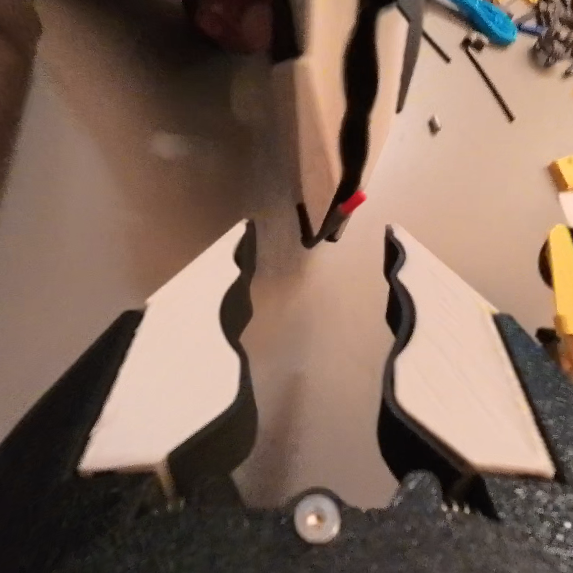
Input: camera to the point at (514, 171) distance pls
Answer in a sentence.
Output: The range from the camera to the point at (514, 171) is 258 mm.
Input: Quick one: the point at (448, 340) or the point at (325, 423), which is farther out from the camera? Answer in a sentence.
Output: Ranking the point at (325, 423) and the point at (448, 340) by depth, the farther comes out as the point at (325, 423).
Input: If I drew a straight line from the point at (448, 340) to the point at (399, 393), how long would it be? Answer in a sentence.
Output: A straight line from the point at (448, 340) to the point at (399, 393) would be 19 mm long.
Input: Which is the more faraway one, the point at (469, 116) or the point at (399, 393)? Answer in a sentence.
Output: Of the point at (469, 116) and the point at (399, 393), the one sitting further away is the point at (469, 116).
